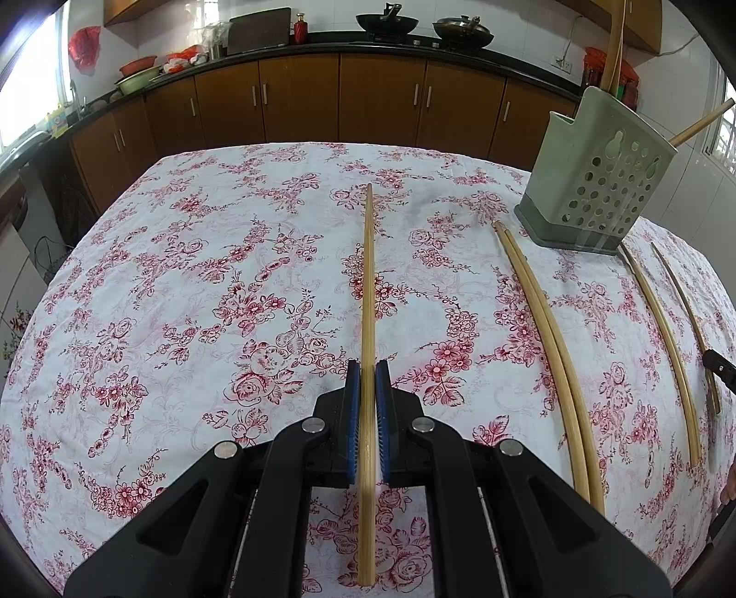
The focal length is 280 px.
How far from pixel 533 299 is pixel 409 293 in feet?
0.275

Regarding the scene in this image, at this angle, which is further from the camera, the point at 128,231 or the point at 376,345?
the point at 128,231

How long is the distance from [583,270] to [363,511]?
0.793ft

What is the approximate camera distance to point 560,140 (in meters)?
0.153

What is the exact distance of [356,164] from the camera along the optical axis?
269mm

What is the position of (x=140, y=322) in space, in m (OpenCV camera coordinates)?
(-0.143, 0.015, 0.137)

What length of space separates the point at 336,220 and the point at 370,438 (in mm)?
153

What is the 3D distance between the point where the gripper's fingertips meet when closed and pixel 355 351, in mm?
13

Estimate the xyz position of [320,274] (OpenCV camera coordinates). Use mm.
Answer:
(-28, -15, 170)

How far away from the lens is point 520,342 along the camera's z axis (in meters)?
0.146

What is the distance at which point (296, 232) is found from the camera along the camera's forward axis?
7.65 inches

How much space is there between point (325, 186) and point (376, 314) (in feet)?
0.468

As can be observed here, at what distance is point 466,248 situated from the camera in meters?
0.195

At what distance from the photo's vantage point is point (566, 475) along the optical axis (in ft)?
0.312

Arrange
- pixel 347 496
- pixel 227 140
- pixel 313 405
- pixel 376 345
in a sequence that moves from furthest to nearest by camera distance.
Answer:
pixel 227 140 → pixel 376 345 → pixel 313 405 → pixel 347 496

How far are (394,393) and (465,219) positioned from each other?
6.85 inches

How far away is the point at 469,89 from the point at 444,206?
1.212m

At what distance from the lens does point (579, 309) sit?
16.4cm

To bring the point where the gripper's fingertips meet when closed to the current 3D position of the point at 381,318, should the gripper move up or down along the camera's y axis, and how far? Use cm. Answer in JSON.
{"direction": "up", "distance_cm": 2.4}

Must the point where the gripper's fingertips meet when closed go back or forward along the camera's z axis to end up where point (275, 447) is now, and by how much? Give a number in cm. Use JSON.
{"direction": "back", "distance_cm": 6.7}

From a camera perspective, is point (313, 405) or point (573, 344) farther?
point (573, 344)

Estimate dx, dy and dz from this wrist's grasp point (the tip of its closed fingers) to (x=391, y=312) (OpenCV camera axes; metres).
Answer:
(0.013, -0.028, 0.025)

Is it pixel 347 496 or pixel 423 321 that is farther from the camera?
pixel 423 321

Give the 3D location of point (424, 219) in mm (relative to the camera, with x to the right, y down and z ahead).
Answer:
(45, -62, 213)

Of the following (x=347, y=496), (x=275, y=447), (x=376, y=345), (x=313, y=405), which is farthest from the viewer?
(x=376, y=345)

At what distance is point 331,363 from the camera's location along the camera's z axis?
134 millimetres

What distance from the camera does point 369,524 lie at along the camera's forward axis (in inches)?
3.43
